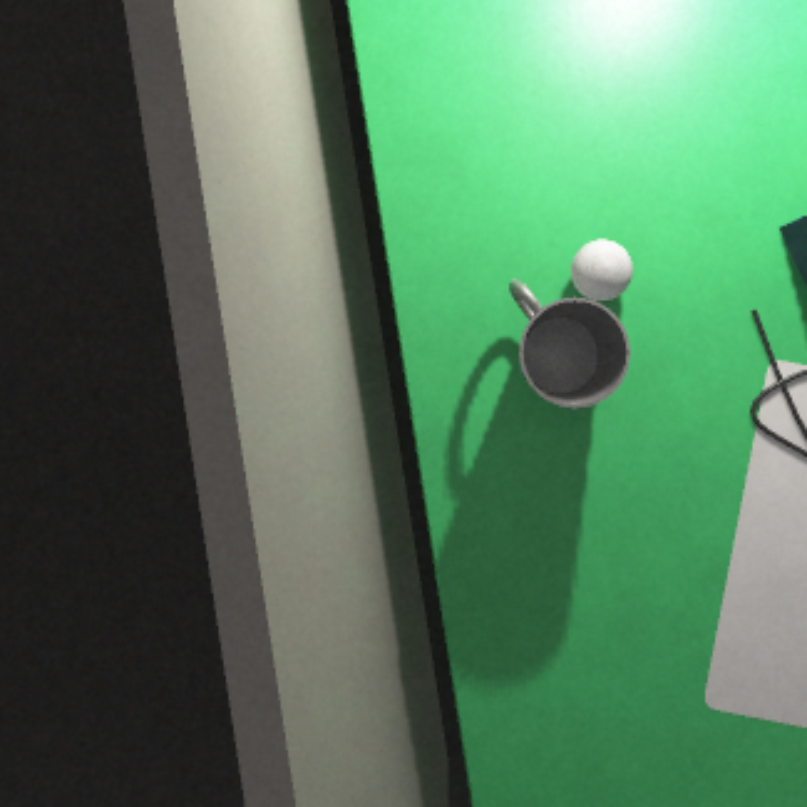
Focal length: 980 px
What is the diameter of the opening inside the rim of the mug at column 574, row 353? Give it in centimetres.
8.8 centimeters.
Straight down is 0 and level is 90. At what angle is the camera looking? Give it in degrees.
3 degrees.
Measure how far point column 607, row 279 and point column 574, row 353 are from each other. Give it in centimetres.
8.6 centimeters.
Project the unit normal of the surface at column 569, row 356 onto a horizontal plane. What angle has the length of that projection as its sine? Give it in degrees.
0 degrees.
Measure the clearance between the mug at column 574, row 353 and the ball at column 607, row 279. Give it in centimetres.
1.6 centimeters.
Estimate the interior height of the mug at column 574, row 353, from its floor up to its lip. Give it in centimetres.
10.4 centimeters.
